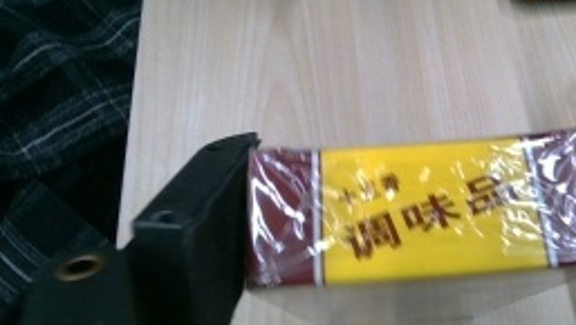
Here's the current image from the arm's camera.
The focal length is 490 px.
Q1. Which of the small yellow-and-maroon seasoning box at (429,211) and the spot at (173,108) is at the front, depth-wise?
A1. It's the small yellow-and-maroon seasoning box at (429,211).

